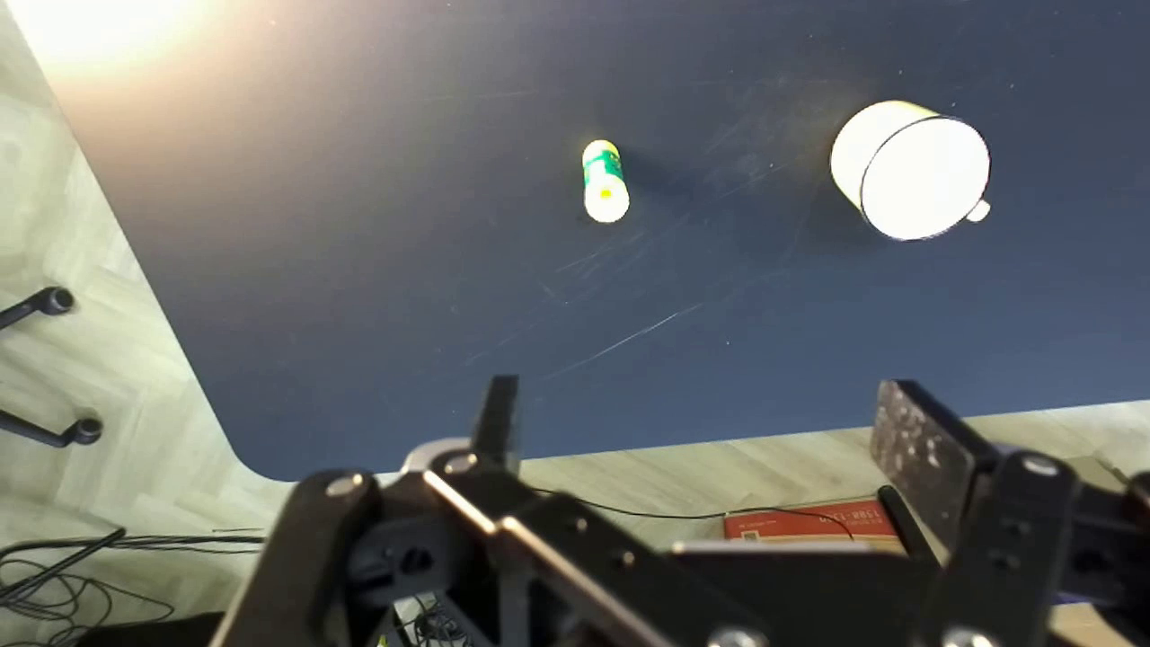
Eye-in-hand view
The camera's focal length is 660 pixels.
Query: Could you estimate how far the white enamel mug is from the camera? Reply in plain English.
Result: 48.7 cm from the camera.
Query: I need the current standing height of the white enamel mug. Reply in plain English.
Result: Its top is 9.3 cm up.
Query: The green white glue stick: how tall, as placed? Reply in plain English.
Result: It stands 11.7 cm high.
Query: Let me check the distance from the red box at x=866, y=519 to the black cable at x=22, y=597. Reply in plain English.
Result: Roughly 242.8 cm.
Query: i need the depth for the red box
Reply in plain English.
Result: It's roughly 169.5 cm from the lens.
